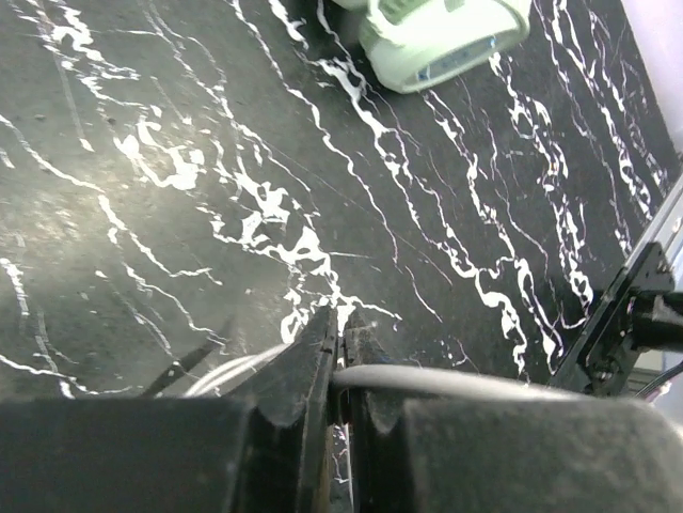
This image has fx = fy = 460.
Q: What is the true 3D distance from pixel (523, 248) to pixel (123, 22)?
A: 33.6 centimetres
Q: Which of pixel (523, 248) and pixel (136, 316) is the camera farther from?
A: pixel (523, 248)
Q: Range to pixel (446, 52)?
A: 25.6 centimetres
